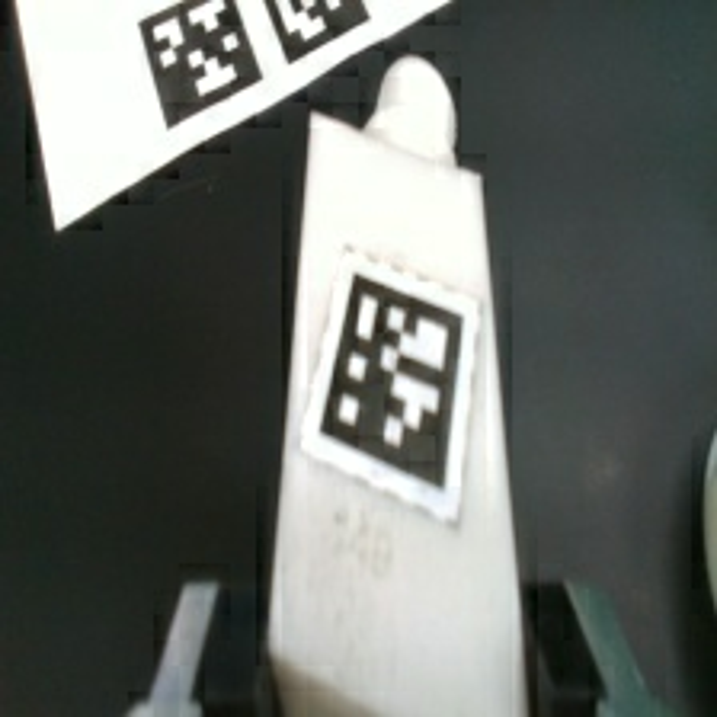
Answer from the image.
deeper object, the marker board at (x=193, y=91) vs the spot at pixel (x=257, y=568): The marker board at (x=193, y=91)
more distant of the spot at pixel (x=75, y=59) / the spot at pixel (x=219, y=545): The spot at pixel (x=75, y=59)
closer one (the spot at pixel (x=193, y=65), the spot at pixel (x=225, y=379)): The spot at pixel (x=225, y=379)
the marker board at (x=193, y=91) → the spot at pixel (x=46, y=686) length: 6 in
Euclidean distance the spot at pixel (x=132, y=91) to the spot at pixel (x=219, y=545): 6 in
